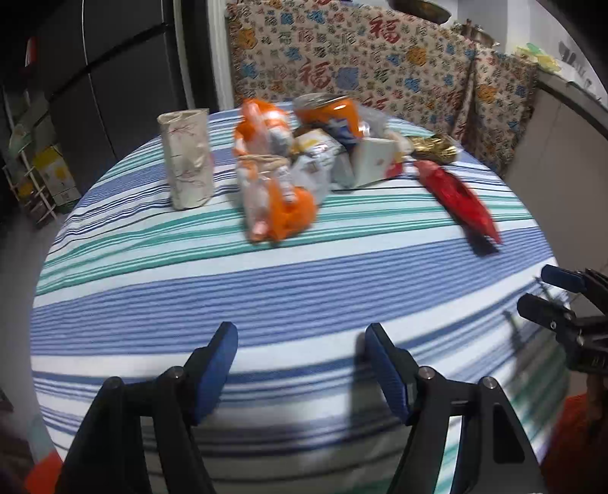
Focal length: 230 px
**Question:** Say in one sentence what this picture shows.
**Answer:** A round table with a striped cover holds a pile of crumpled packaging and other small items, with black gripper fingers in the foreground.

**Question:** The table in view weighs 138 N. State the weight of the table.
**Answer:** 138 N

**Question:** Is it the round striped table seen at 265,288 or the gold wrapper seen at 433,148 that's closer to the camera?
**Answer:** The closer one is the round striped table.

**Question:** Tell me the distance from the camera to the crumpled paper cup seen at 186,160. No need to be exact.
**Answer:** The crumpled paper cup seen at 186,160 sits about 0.15 m away.

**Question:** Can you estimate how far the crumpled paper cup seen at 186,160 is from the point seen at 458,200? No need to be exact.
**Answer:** Somewhere around 0.23 m.

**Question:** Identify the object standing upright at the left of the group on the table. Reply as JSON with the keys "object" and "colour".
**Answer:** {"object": "upright cylinder with a faint pattern", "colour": "off-white"}

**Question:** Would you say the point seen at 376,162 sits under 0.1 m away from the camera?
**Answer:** No

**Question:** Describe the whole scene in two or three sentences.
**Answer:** A round table covered in blue, green and white stripes has a cluster of wrappers, a can and other small items near its far side. Behind it hangs a patterned cloth, with dark cabinet-like panels to the left. Black gripper fingers reach in from the bottom, and part of another black device shows at the right edge.

